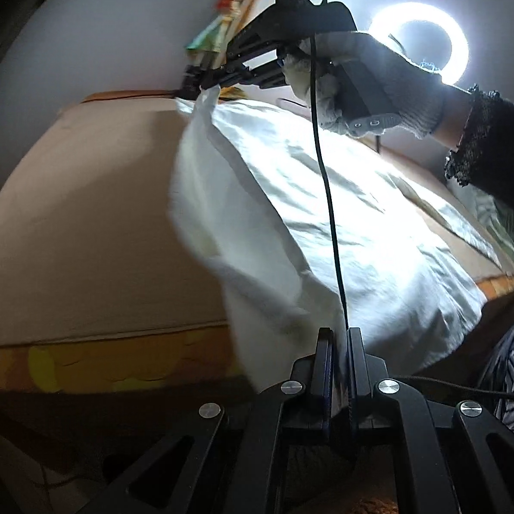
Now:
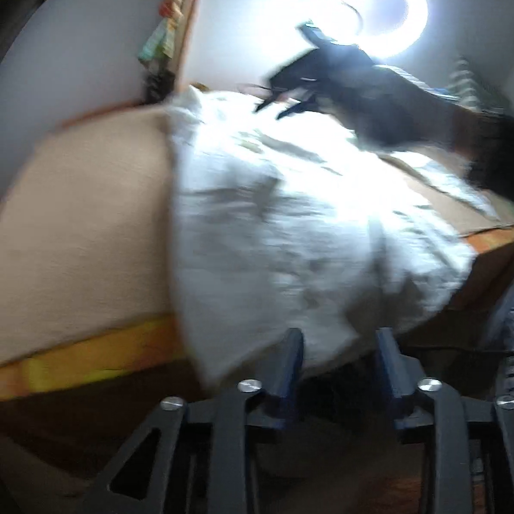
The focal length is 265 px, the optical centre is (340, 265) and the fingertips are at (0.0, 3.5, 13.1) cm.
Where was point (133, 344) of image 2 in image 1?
[173, 354]
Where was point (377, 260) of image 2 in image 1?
[414, 296]
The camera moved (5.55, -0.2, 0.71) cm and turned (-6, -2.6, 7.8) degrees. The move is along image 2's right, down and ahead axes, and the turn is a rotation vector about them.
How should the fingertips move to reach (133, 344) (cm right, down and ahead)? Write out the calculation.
Same point in image 1: (173, 354)
Lens distortion: too large to triangulate
Depth by eye ≈ 13.7 cm
Right of the camera ≈ -14.5 cm
Down from the camera ≈ 5.6 cm
Offset = (right, down, depth) − fingertips = (-14.5, 5.6, 13.7) − (0.0, 3.5, 13.1) = (-14.5, 2.1, 0.6) cm
Between the fingers? no
